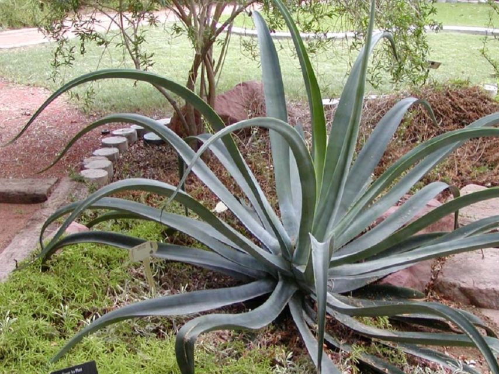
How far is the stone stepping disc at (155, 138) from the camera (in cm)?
427.0
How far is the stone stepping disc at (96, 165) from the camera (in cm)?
378.1
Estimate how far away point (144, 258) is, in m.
2.30
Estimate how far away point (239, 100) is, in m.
4.18
